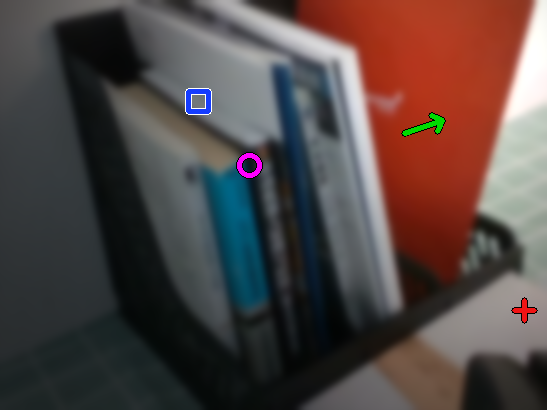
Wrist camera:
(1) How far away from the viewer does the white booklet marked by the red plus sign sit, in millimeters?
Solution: 529 millimeters.
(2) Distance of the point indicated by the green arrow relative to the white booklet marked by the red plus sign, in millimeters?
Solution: 155 millimeters.
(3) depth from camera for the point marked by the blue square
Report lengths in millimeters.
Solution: 469 millimeters.
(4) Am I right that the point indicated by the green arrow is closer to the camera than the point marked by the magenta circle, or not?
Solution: Nope.
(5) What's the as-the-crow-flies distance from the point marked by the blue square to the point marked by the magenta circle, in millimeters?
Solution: 77 millimeters.
